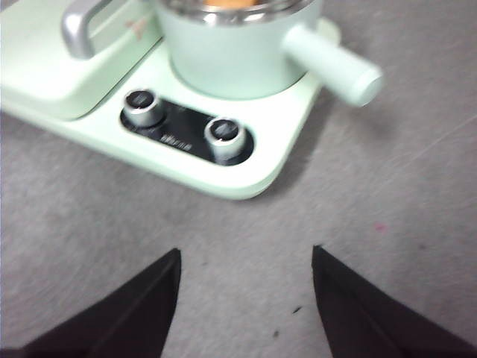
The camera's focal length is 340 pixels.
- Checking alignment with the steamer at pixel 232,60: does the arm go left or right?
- To center on the steamer at pixel 232,60, the arm must translate left.
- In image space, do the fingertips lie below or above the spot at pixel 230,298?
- The fingertips appear above the spot at pixel 230,298 in the photo.
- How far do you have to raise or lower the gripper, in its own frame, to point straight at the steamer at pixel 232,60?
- In gripper coordinates, the vertical correction needed to align with the steamer at pixel 232,60 is 61 mm up.
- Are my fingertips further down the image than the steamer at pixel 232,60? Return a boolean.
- True.
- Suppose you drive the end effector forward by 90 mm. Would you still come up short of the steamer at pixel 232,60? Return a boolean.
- true
